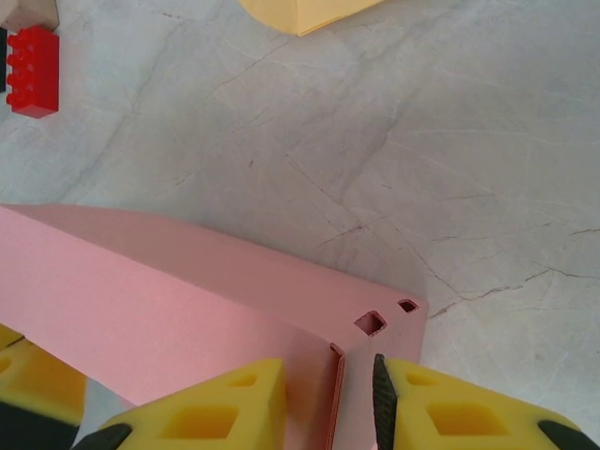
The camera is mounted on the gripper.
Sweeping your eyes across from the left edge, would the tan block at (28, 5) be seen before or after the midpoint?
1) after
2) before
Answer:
2)
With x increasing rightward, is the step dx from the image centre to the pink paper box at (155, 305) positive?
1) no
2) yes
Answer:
1)
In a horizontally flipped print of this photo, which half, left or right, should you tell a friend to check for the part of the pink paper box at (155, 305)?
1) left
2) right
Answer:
2)
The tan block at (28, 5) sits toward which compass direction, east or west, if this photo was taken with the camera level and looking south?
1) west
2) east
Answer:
2)
